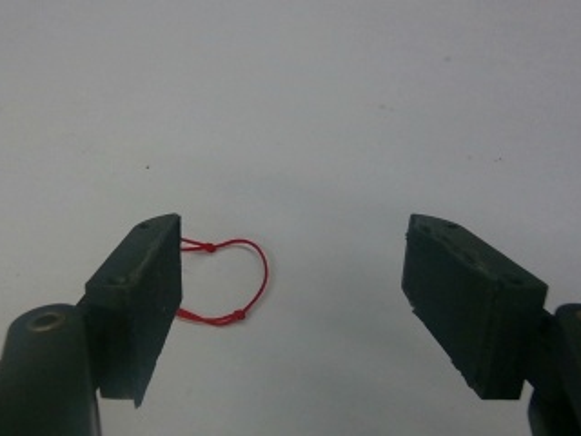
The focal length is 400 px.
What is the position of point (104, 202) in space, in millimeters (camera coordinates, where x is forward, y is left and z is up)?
(203, 100, 8)

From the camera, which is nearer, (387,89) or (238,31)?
(387,89)

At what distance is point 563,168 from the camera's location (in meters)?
0.200

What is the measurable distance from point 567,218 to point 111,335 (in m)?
0.198

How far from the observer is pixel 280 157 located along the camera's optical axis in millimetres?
211

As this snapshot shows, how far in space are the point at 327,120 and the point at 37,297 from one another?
175mm

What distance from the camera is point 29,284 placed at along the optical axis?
0.183 meters

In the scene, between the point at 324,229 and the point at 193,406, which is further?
the point at 324,229

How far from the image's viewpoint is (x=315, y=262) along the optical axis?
18.2cm

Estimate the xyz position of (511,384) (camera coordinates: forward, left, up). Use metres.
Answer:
(0.075, -0.040, -0.030)

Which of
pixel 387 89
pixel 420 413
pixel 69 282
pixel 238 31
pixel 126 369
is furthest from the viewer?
pixel 238 31

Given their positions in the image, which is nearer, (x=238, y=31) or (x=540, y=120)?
(x=540, y=120)

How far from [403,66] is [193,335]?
7.48 inches

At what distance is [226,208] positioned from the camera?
19.8 cm

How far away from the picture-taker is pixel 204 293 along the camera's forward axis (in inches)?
7.00

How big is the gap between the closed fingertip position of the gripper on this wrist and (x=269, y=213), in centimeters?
8.4

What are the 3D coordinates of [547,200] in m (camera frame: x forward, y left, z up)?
(0.192, -0.118, 0.008)

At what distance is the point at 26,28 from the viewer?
0.912 feet

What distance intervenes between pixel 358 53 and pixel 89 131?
6.68 inches

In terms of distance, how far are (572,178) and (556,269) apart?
5.0cm

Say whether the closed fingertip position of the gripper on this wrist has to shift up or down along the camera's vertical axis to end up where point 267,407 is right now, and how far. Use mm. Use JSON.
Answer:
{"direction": "down", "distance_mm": 66}

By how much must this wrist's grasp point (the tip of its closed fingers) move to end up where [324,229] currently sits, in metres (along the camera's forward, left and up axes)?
(0.077, -0.016, 0.003)

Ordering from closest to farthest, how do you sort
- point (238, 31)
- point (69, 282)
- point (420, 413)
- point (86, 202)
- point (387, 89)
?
1. point (420, 413)
2. point (69, 282)
3. point (86, 202)
4. point (387, 89)
5. point (238, 31)

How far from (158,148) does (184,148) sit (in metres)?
0.015

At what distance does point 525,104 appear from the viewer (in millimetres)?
219

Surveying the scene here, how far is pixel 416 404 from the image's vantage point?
0.505ft

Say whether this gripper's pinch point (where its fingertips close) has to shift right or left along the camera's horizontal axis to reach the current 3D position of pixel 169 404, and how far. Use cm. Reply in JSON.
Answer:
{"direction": "left", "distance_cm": 4.8}
